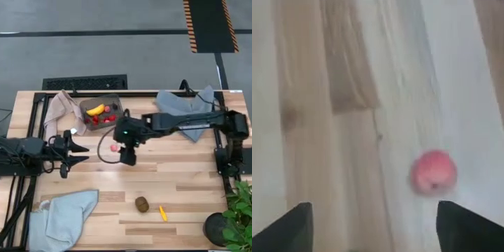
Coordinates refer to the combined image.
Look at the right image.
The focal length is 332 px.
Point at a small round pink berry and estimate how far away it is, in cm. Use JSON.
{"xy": [434, 172], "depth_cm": 23.1}
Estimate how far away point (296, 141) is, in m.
0.268
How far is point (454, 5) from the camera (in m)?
0.281
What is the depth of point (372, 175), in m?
0.256
